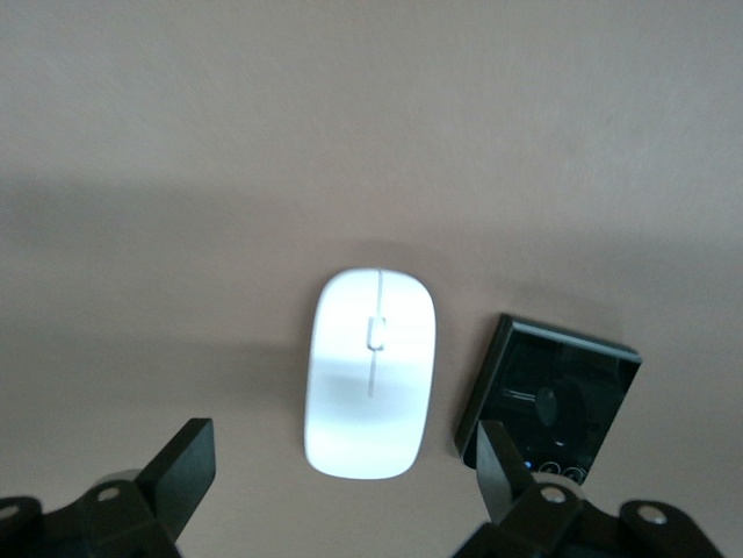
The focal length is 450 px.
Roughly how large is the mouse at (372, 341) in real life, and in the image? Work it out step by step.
True size ≈ 10.3 cm
Edge pixels: (362, 478), (378, 268)
Apparent size = √((378 - 362)² + (478 - 268)²) = 211 px
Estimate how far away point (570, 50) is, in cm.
19.6
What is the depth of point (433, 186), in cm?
20.6
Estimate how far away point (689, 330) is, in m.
0.23
